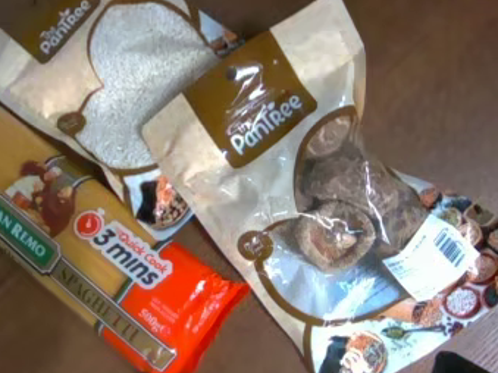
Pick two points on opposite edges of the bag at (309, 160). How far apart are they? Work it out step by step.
Actual span ≈ 22.6 cm
Opposite edges: (230, 54), (444, 340)
Span in the image = √((444 - 230)² + (340 - 54)²) = 357 px
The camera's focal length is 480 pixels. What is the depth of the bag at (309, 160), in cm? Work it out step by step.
Distance from the camera = focal length × actual span / span in the image = 480 × 22.6 / 357 = 30.4 cm
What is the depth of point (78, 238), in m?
0.328
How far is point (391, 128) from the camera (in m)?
0.334
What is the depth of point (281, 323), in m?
0.322
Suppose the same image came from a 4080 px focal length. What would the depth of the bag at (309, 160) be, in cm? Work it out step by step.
Distance from the camera = focal length × actual span / span in the image = 4080 × 22.6 / 357 = 258.3 cm
